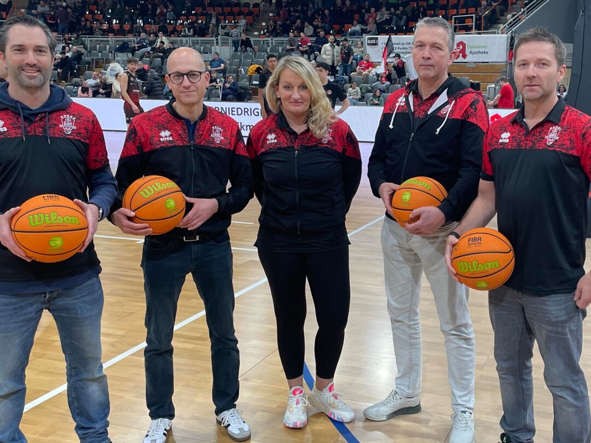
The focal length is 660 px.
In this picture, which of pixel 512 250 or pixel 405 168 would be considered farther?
pixel 405 168

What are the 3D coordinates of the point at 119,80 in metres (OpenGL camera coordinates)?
(-3.50, 2.79, -12.97)

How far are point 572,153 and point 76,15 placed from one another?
2693cm

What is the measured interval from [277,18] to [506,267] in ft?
74.9

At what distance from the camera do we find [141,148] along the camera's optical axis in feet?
9.49

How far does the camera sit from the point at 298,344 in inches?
127

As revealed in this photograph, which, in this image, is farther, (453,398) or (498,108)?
(498,108)

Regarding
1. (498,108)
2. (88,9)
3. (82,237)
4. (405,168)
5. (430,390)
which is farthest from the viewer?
(88,9)

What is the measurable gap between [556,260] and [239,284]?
342cm

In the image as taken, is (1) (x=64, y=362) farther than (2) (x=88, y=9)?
No

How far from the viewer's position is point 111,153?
12520 millimetres

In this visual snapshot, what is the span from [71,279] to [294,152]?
1.13 meters

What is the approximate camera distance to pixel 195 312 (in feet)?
16.0

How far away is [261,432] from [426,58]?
1921mm

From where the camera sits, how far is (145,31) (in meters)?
24.5

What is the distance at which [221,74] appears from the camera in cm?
1868

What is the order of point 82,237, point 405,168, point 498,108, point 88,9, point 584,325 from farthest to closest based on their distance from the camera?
point 88,9
point 498,108
point 584,325
point 405,168
point 82,237

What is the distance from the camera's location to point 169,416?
3.11 m

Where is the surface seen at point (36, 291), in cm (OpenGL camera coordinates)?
(-95, -26, -240)

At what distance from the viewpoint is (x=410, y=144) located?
301 centimetres

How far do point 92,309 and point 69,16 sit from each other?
26.4 metres

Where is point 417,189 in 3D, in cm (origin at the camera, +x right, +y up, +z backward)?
(52, 14, -282)

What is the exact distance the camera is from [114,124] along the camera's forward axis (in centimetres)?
1638
